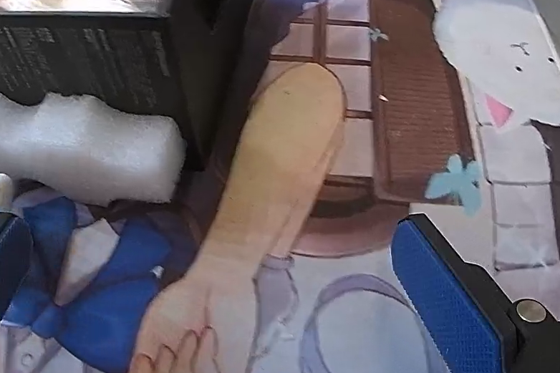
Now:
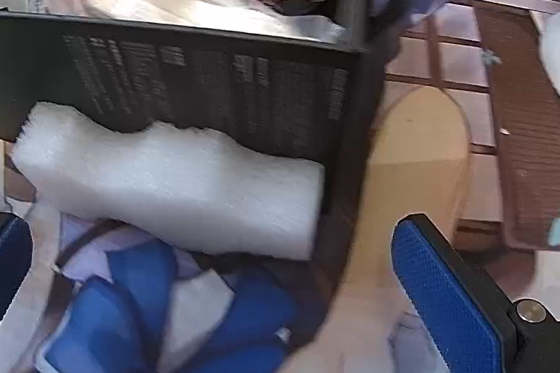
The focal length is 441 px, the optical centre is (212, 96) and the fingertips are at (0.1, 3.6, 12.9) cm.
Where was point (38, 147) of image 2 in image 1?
out of view
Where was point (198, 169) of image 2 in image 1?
[74, 125]
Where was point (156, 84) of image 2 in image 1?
[40, 60]
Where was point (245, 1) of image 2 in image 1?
out of view
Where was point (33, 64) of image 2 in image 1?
out of view
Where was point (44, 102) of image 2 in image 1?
out of view
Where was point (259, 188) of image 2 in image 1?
[123, 141]
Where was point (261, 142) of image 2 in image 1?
[124, 103]
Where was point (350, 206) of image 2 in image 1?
[224, 165]
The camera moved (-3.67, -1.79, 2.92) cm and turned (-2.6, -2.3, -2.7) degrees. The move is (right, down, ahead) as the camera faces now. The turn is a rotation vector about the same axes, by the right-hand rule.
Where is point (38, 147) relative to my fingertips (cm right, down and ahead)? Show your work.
Same point in image 1: out of view, so can't triangulate
Depth: about 12.7 cm
Right of the camera: about -5.3 cm
Down from the camera: about 1.6 cm
From the fingertips = (right, down, depth) - fingertips = (-5.3, 1.6, 12.7) - (0.1, 3.6, 12.9) = (-5.4, -2.0, -0.2) cm
Would closing now pinch that exact spot? no
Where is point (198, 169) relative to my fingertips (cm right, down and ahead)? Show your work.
Same point in image 1: (74, 125)
Lens distortion: small
With the camera's turn undone = (74, 125) rotated by (2.6, 2.3, 2.7) degrees = (93, 99)
Shift in x = 93 - 198 = -105 px
Pixels from centre = 93 - 212 = -119 px
Depth = (focal length * move right - pixels from centre * move ahead) / shift = (441 * (-3.67) - (-119) * 2.92) / (-105) = (-1618.47 - (-347.48)) / (-105) = -1270.99 / (-105) = 12.1 cm
Right of the camera = (x - centre x) * depth / focal length = (198 - 212) * 12.1 / 441 = -0.4 cm
Down from the camera = (y - centre y) * depth / focal length = (169 - 96) * 12.1 / 441 = 2.0 cm
From the fingertips = (right, down, depth) - fingertips = (-0.4, 2.0, 12.1) - (0.1, 3.6, 12.9) = (-0.5, -1.6, -0.8) cm
Would closing now pinch that exact spot? maybe
